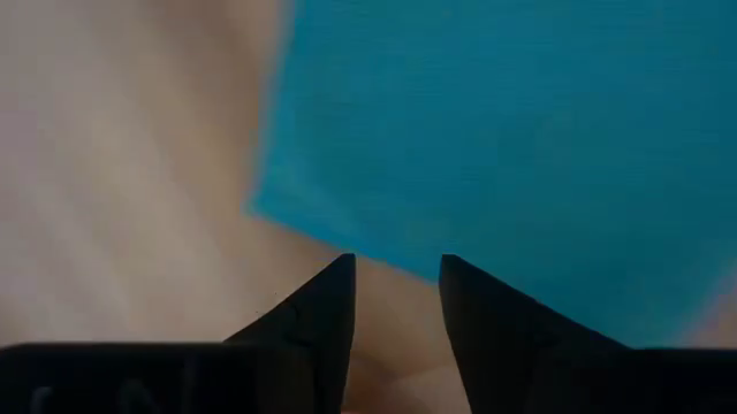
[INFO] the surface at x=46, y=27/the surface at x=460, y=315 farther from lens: The surface at x=46, y=27.
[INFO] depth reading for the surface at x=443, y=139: 11.8 centimetres.
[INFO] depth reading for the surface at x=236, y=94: 13.0 centimetres.
